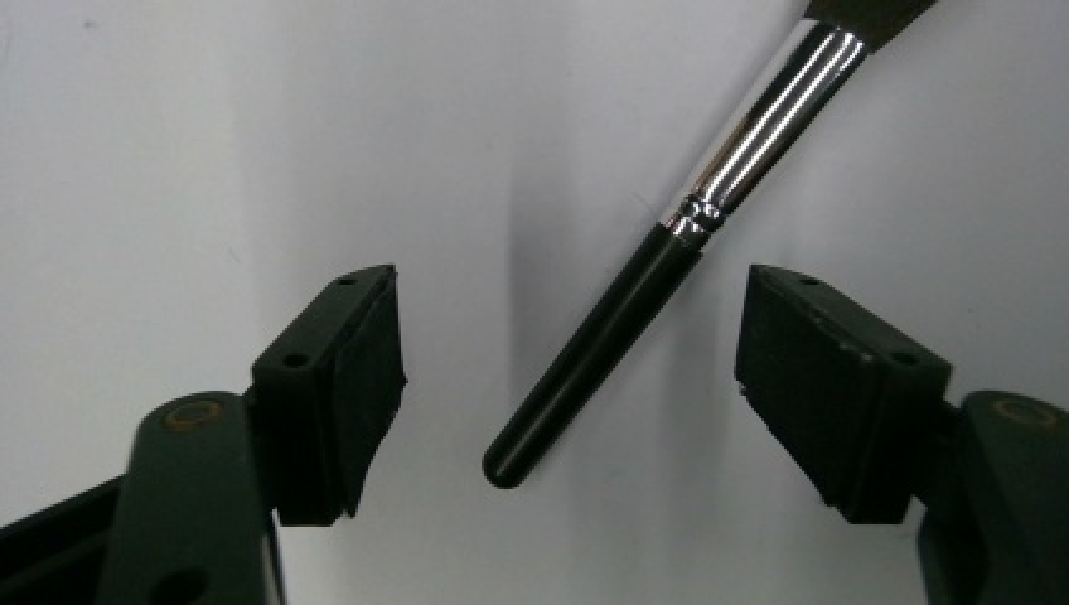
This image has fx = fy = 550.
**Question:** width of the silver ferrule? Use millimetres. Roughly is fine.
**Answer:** approx. 12 mm

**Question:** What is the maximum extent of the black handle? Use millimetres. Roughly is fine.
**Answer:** approx. 71 mm

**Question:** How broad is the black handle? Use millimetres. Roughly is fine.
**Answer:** approx. 11 mm

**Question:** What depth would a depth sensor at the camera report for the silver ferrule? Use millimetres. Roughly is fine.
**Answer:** approx. 99 mm

